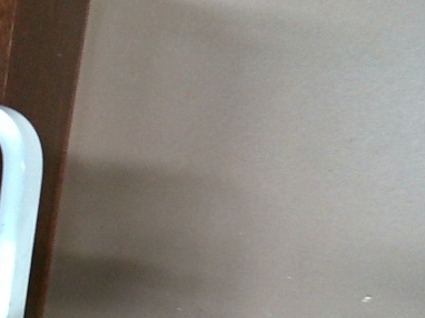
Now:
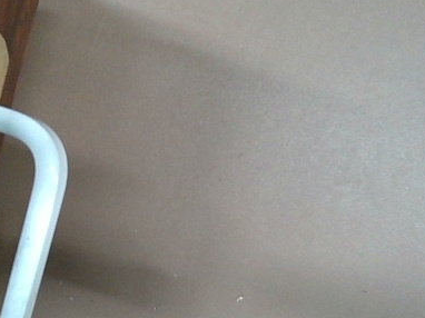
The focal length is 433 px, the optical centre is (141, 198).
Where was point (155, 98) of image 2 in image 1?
[248, 90]
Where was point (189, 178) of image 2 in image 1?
[295, 171]
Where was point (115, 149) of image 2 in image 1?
[211, 150]
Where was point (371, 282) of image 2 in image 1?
out of view
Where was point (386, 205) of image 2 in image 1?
out of view
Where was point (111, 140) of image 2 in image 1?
[206, 141]
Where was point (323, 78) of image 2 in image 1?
out of view
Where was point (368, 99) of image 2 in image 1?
out of view
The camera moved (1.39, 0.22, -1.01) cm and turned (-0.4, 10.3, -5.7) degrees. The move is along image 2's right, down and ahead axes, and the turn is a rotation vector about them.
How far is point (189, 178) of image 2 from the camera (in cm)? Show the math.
Same point in image 1: (295, 171)
Lens distortion: small
Corrected for the turn = (295, 171) rotated by (0.4, -10.3, 5.7) degrees = (214, 180)
Disparity in x = 214 - 189 = 25 px
Pixels from centre = 214 - 141 = 73 px
Depth = (focal length * move right - pixels from centre * move ahead) / disparity = (433 * 1.39 - 73 * (-1.01)) / 25 = (601.87 - (-73.73)) / 25 = 675.6 / 25 = 27.0 cm
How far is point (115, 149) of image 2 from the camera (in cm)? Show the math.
Same point in image 1: (211, 150)
Lens distortion: small
Corrected for the turn = (211, 150) rotated by (0.4, -10.3, 5.7) degrees = (137, 151)
Disparity in x = 137 - 115 = 22 px
Pixels from centre = 137 - 141 = -4 px
Depth = (focal length * move right - pixels from centre * move ahead) / disparity = (433 * 1.39 - (-4) * (-1.01)) / 22 = (601.87 - 4.04) / 22 = 597.83 / 22 = 27.2 cm
